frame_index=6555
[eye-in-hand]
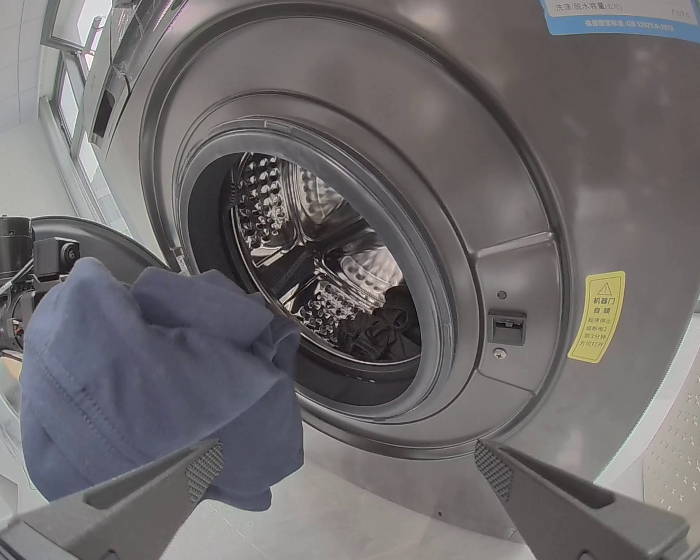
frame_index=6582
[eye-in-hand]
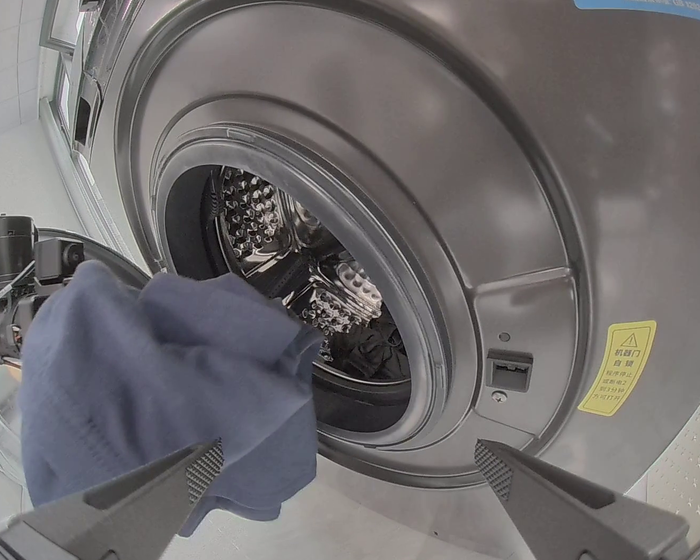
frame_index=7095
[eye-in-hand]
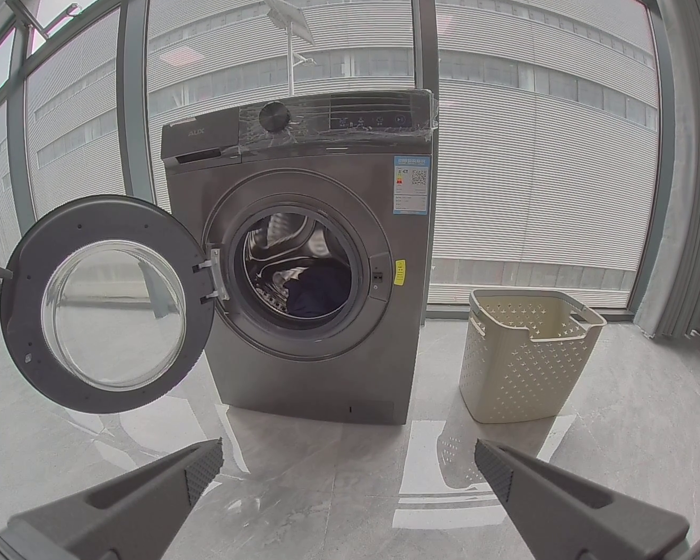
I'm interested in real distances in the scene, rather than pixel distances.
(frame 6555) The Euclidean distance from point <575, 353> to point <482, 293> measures 6.3 cm.
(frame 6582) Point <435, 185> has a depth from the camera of 9.9 cm.
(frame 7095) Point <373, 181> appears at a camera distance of 51.5 cm.
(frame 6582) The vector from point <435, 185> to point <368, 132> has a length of 3.3 cm.
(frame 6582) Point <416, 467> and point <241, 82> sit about 33.3 cm from each other.
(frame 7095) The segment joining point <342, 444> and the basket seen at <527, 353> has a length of 55.6 cm.
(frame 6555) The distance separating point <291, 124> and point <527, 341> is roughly 18.7 cm.
